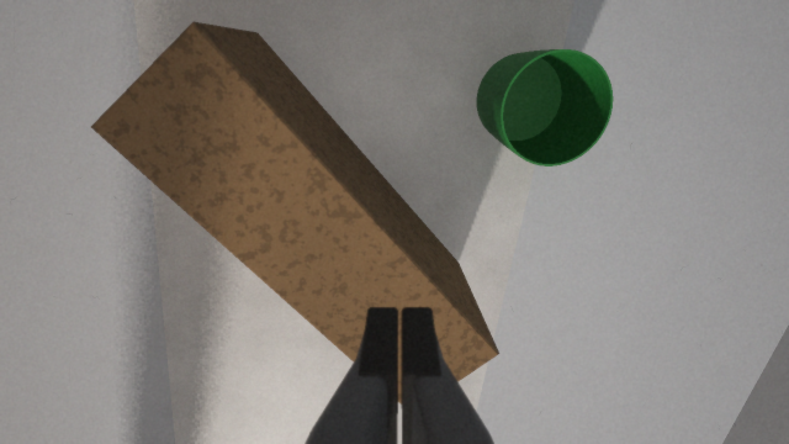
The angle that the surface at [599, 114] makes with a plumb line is 1 degree.
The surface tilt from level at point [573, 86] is 88 degrees.
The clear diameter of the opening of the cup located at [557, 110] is 1.9 inches.
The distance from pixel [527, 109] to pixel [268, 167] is 5.9 inches.
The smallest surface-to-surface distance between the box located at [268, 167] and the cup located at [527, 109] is 2.3 inches.
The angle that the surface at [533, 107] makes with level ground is 0 degrees.
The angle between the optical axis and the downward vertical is 22 degrees.
